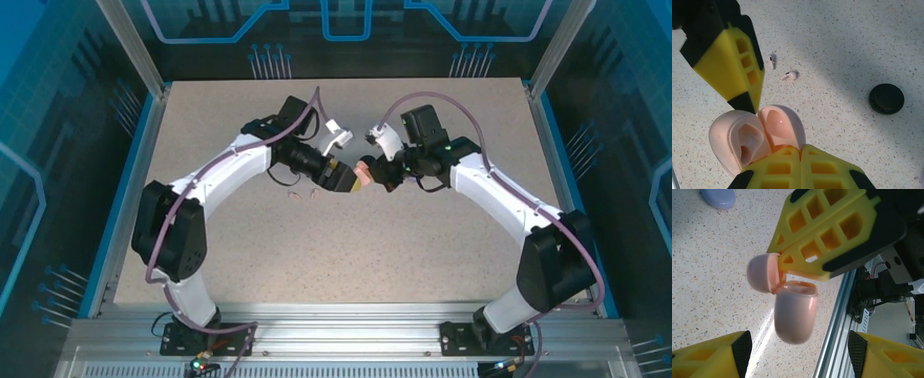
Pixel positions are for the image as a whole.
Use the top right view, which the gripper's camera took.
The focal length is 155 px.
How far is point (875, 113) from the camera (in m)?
0.246
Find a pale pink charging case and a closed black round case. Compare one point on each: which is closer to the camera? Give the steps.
Pale pink charging case: at (746, 141), depth ≈ 8.4 cm
Closed black round case: at (886, 98), depth ≈ 23.0 cm
Compare the depths: 8.4 < 23.0
Closer to the camera: pale pink charging case
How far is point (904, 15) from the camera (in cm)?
28.4
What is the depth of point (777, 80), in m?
0.301
